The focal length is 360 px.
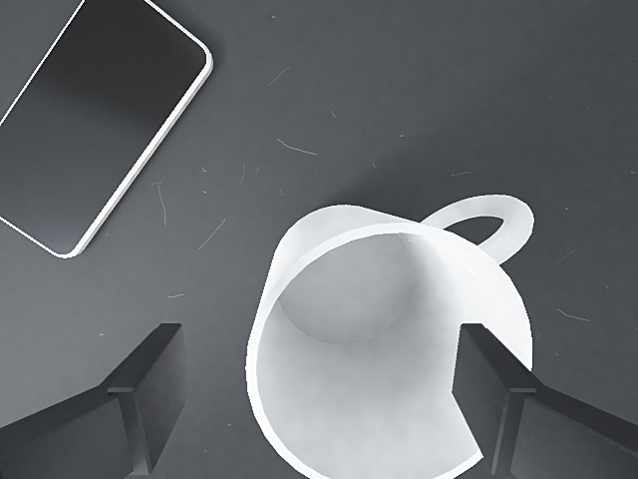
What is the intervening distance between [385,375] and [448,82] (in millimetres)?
171

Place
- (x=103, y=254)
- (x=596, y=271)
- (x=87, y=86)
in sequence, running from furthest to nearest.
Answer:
(x=596, y=271) → (x=103, y=254) → (x=87, y=86)

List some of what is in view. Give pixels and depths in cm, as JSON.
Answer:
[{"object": "mug", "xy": [380, 337], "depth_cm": 22.2}, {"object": "phone", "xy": [94, 119], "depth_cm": 19.4}]

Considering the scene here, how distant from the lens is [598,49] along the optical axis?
216mm

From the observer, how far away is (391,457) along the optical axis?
0.431ft

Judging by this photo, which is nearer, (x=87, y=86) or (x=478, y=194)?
(x=87, y=86)

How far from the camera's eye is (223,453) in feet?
0.78

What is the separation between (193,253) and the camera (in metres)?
0.22

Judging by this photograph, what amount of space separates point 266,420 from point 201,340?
0.416 ft

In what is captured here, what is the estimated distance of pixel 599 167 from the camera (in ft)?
0.74

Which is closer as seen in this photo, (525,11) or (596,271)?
(525,11)

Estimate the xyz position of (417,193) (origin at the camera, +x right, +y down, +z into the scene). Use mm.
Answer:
(61, -29, 221)

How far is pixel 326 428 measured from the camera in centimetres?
14.1

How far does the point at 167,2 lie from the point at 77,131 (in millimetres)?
86

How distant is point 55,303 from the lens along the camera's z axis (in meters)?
0.21

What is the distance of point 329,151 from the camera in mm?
213

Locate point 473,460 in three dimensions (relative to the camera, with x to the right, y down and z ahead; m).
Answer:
(0.051, 0.073, 0.119)

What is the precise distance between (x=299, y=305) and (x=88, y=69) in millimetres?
175
